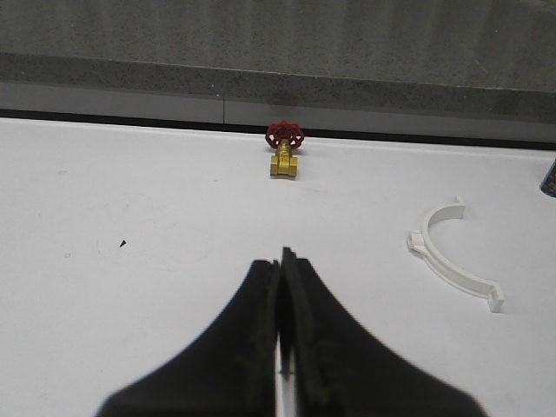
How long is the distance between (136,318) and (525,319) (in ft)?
1.17

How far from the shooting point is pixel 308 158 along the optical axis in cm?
58.6

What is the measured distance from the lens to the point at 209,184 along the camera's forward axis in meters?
0.53

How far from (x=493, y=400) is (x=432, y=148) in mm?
370

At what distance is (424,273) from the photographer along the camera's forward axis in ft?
1.44

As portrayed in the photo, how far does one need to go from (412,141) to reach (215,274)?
1.237ft

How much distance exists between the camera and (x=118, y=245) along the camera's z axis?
43.7 cm

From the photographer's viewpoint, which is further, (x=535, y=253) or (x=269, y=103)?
(x=269, y=103)

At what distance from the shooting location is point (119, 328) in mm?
364

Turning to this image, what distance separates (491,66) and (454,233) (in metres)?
0.28

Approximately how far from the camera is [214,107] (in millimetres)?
599

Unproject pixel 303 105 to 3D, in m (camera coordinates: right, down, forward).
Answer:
(0.035, -0.118, 0.599)

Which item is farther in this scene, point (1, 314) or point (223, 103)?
point (223, 103)

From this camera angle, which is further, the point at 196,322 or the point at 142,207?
the point at 142,207

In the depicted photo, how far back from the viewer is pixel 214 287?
404 mm

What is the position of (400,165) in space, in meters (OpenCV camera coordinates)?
(0.167, -0.033, 0.589)

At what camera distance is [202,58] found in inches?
22.78

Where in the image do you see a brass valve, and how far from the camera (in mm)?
(286, 150), 556 mm
